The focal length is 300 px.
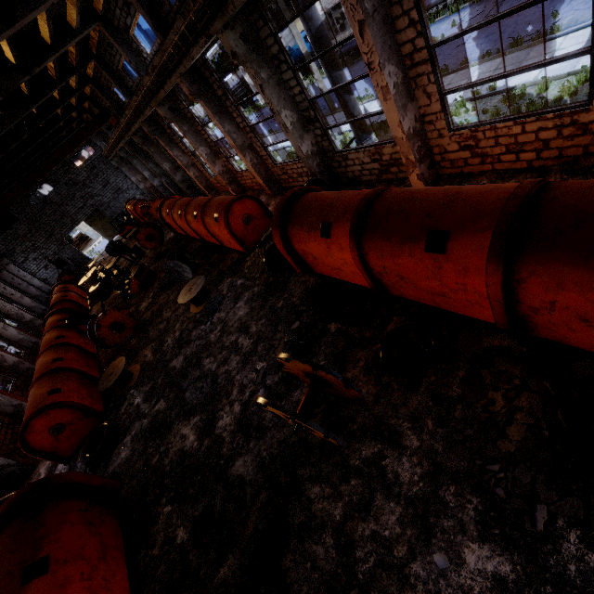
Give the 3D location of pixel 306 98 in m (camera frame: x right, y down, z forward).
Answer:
(0.34, -6.85, 10.27)

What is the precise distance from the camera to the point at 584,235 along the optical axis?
3.75 meters

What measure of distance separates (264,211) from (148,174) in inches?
977

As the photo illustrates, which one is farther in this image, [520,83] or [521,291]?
[520,83]

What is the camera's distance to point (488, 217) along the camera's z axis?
4648 mm

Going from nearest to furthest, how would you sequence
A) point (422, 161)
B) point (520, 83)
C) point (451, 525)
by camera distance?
1. point (451, 525)
2. point (422, 161)
3. point (520, 83)

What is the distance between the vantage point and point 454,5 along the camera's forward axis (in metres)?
19.1

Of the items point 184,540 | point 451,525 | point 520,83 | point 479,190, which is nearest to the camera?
point 451,525

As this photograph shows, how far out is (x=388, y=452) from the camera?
213 inches

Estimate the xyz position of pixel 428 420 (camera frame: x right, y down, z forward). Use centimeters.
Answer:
(237, 223, 535)

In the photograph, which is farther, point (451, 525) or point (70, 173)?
point (70, 173)

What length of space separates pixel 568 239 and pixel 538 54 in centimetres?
1244

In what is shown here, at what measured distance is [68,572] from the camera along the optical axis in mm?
6020

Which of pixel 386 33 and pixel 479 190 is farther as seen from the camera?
pixel 386 33

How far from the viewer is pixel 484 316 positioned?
5617 mm

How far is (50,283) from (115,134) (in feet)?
73.0

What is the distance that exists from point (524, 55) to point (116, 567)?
21.0m

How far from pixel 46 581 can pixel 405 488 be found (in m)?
7.10

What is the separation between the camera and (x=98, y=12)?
13617 millimetres

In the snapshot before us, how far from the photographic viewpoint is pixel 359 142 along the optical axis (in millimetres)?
11211

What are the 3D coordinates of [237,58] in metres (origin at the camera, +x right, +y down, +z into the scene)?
(-1.89, -7.50, 9.36)

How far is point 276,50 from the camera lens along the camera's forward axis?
9438 millimetres

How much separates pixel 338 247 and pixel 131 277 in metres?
15.3
